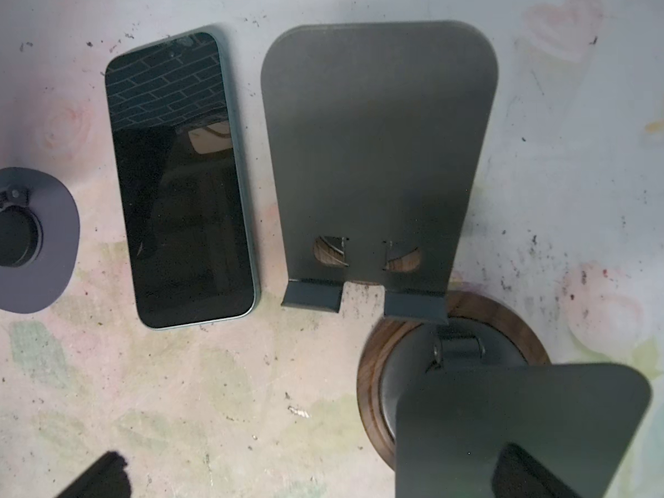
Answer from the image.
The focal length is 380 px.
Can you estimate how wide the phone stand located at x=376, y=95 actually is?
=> 67 mm
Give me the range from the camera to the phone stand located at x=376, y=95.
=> 111 mm
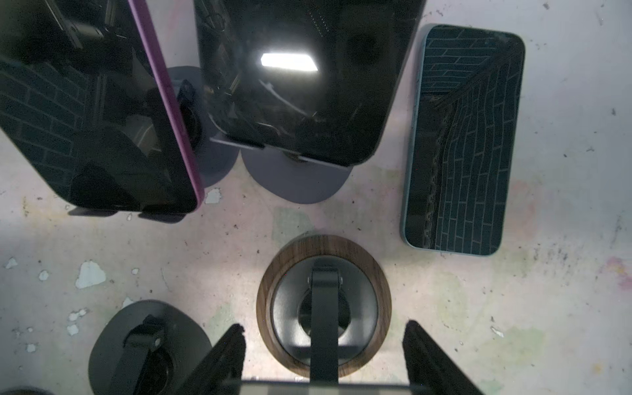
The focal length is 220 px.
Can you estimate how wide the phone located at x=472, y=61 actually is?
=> 73 mm
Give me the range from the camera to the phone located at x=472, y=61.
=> 155 mm
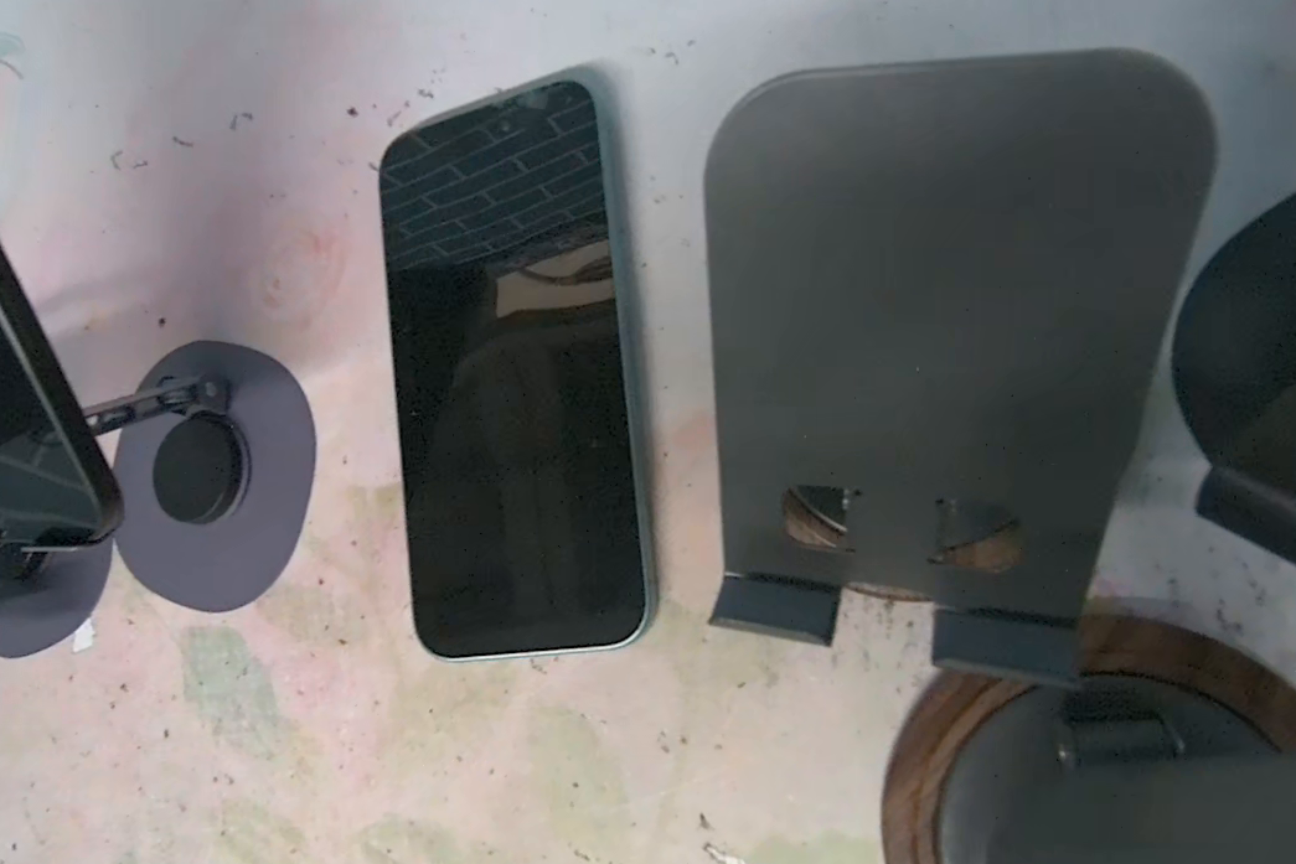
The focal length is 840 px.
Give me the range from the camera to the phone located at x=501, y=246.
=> 238 mm
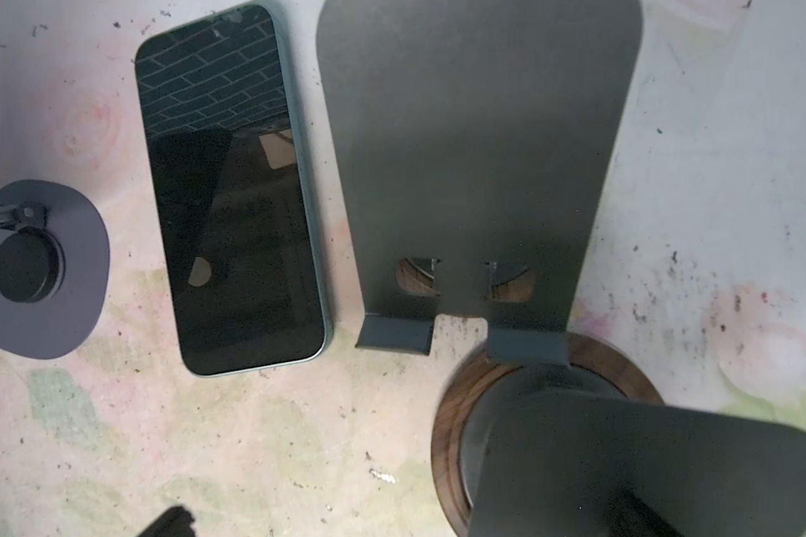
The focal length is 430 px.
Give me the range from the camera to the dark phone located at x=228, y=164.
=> 189 mm
